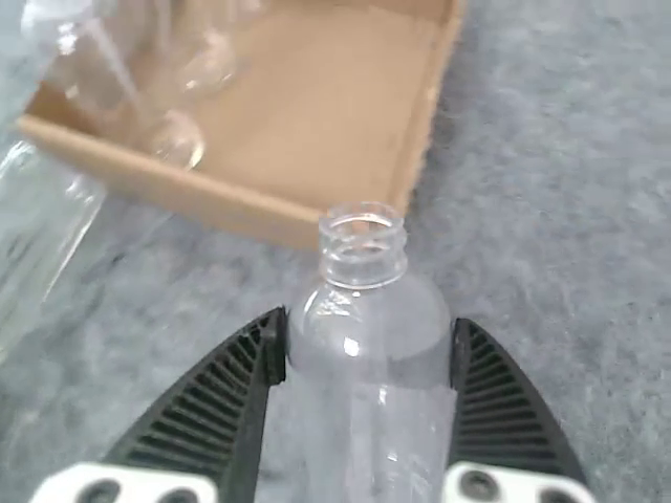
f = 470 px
From the lens, the point at (435,134) is about 11.1 in away.
From where the picture was taken, the point at (178,392) is about 3.9 in away.
In this image, the depth of the point at (613,218) is roughly 10.7 in.
Of the two, the point at (611,104) and the point at (512,474), the farther is the point at (611,104).
The depth of the point at (504,278) is 10.0 in.
The point at (96,158) has a depth from the camera of 8.3 in.
